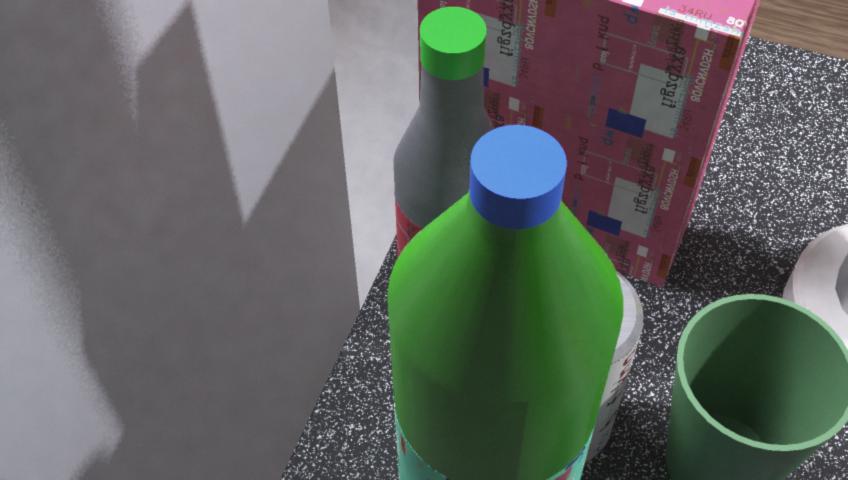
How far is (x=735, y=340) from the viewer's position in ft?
1.88

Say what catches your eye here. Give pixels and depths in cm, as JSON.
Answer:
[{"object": "cup", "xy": [754, 390], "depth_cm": 59.8}]

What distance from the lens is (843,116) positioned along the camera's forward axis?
0.76 meters

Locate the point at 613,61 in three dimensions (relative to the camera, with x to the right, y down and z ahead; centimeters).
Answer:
(9.7, -9.2, 55.2)

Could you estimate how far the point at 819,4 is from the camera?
3.815 feet

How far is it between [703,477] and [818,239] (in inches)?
7.31

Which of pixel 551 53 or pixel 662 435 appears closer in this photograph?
pixel 551 53

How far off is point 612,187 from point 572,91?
74mm

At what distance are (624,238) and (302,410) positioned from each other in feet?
2.24

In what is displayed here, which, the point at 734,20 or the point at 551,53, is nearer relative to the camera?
the point at 734,20

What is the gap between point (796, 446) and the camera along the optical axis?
19.69 inches

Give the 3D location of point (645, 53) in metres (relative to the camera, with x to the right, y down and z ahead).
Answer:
(0.111, -0.093, 0.539)

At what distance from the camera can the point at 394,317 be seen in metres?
0.39

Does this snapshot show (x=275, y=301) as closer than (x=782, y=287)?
No

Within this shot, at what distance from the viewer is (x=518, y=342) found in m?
0.36

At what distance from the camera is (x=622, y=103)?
572 millimetres

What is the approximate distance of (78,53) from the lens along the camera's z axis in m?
0.61

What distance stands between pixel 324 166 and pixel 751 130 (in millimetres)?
462
